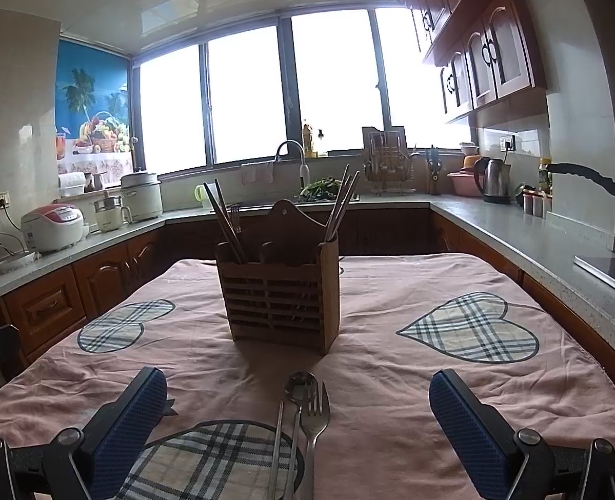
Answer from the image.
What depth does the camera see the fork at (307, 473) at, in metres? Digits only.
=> 0.205
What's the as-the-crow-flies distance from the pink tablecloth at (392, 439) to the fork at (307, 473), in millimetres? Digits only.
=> 79
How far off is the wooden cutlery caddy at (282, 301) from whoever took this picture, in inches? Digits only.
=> 15.2
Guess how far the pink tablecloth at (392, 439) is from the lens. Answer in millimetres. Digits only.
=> 228
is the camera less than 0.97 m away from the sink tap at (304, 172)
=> No.
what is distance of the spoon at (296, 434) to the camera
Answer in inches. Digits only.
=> 9.8
